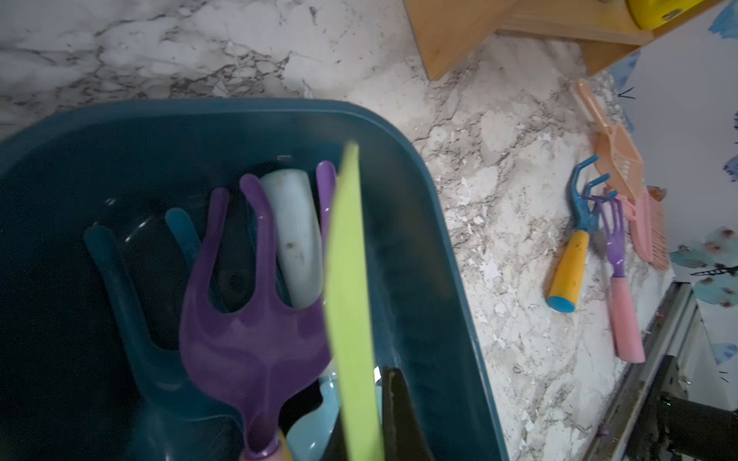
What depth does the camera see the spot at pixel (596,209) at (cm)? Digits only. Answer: 36.6
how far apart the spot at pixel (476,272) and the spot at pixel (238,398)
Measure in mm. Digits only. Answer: 207
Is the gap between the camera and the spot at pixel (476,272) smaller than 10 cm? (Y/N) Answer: N
